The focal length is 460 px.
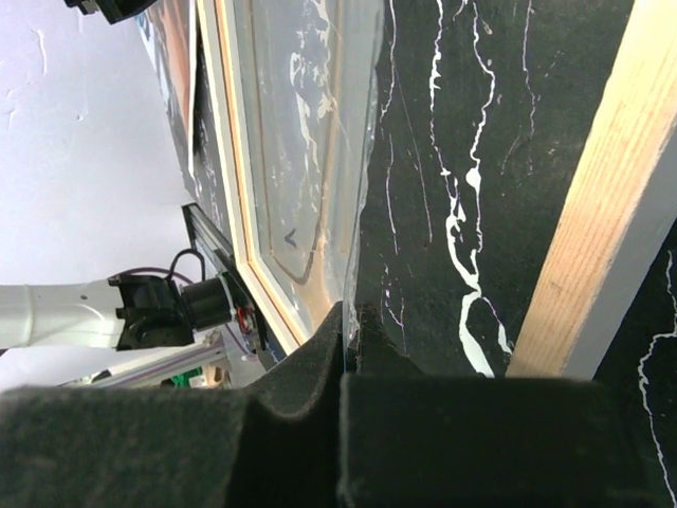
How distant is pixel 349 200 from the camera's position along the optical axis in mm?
241

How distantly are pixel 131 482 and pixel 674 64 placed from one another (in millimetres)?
93

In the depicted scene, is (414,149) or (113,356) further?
(113,356)

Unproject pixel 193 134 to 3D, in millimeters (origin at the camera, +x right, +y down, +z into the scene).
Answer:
(-184, -152, 602)

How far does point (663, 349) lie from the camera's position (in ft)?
0.344

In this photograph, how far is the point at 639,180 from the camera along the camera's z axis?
8.3 cm

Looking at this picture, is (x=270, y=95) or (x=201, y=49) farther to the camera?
(x=201, y=49)

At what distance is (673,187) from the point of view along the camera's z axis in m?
0.088

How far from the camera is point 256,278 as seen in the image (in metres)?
0.441

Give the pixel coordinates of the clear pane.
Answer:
(366, 159)

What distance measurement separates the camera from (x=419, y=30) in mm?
157

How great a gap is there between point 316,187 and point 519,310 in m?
0.159

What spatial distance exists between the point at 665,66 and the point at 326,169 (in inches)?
7.64

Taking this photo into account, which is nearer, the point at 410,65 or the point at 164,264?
the point at 410,65

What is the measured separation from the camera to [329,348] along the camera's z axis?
99 mm

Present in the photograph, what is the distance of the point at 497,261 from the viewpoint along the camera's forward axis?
0.496 feet

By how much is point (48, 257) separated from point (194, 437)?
88.7 cm

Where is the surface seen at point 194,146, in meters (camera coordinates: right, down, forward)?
(-0.188, -0.141, 0.619)
